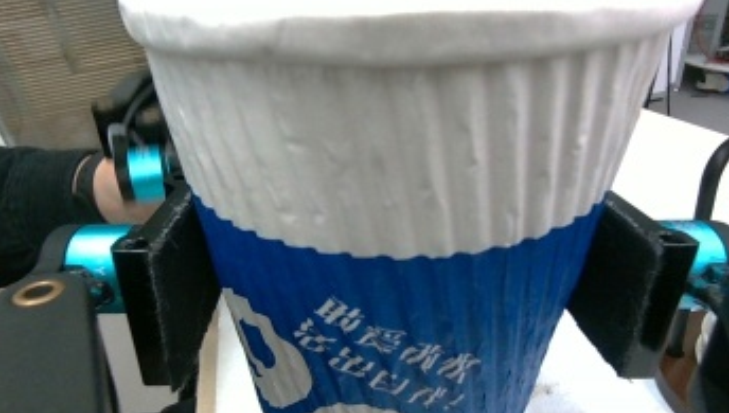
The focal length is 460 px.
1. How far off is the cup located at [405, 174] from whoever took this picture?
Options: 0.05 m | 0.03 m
0.05 m
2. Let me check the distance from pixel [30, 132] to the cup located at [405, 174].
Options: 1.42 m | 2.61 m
2.61 m
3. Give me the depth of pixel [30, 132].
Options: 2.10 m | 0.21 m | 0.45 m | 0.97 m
2.10 m
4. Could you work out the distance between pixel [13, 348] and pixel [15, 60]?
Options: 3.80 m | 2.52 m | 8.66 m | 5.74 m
2.52 m
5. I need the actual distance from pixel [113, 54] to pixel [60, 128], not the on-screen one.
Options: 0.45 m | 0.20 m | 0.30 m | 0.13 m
0.45 m
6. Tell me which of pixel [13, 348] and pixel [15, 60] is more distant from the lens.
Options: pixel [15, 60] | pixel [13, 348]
pixel [15, 60]
